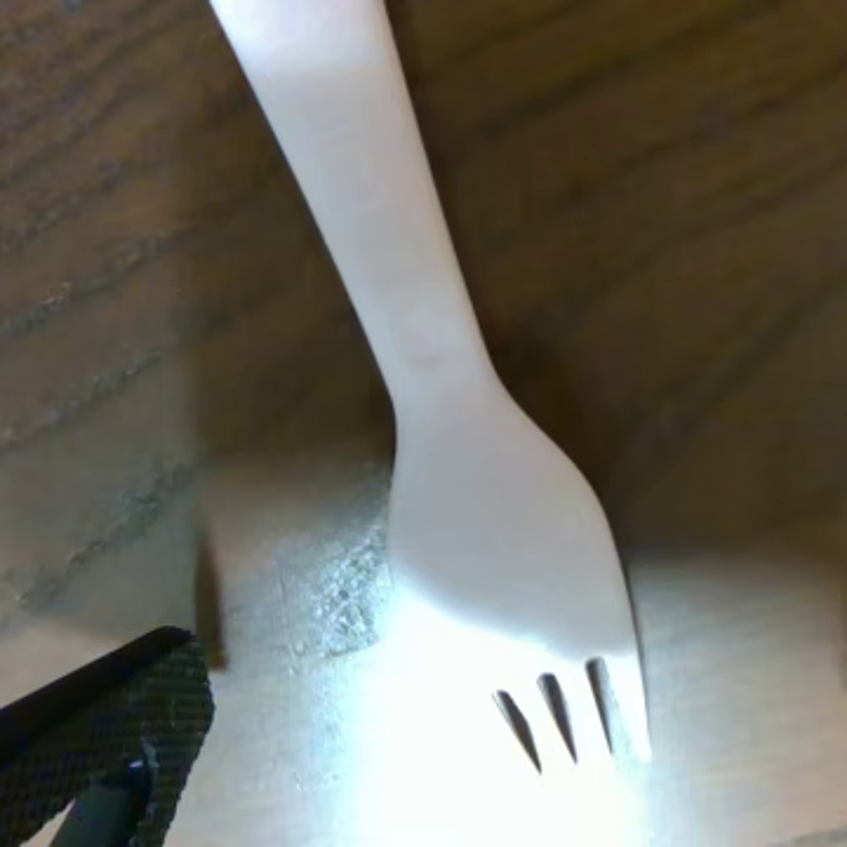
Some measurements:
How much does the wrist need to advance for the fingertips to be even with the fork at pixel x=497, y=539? Around 7 millimeters
